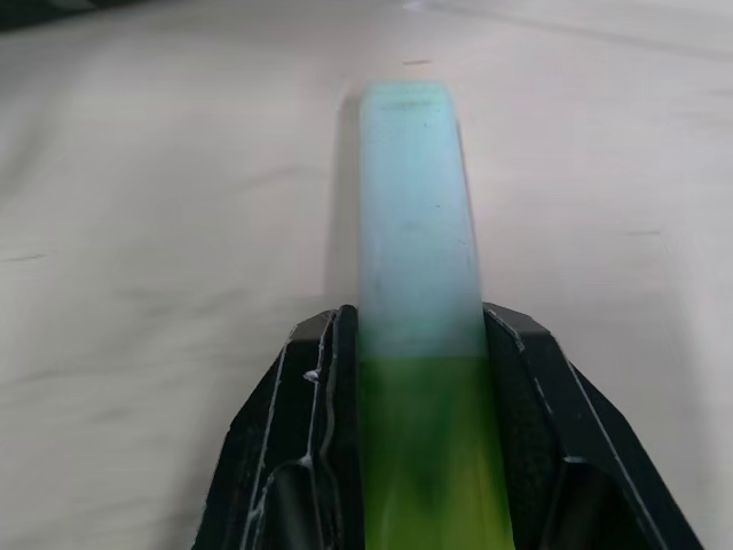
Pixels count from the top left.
How far is the highlighter located at (418, 228) to the spot at (515, 458) in inches? A rough figure will do. Format: JSON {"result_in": 2}
Tell me the distance from the viewpoint to the spot at (439, 173). [inches] A rough figure will do. Format: JSON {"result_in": 4}
need distance the spot at (190, 308) to the spot at (401, 179)
[inches] A rough figure will do. Format: JSON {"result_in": 2}
Depth to the spot at (515, 458), please. [inches] A rough figure will do. Format: JSON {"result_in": 3}
Quick one: depth of the highlighter located at (418, 228) in inches? A rough figure will do. Format: JSON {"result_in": 4}
Compute the depth of the spot at (202, 342) in camera coordinates. [inches] A rough figure will do. Format: JSON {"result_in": 4}
If I'm looking through this camera, how far away is the spot at (401, 179) in inches? A rough figure will do. Format: JSON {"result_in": 4}
how far away is the spot at (190, 308) from the camera in this shot
[inches] A rough figure will do. Format: JSON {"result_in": 4}
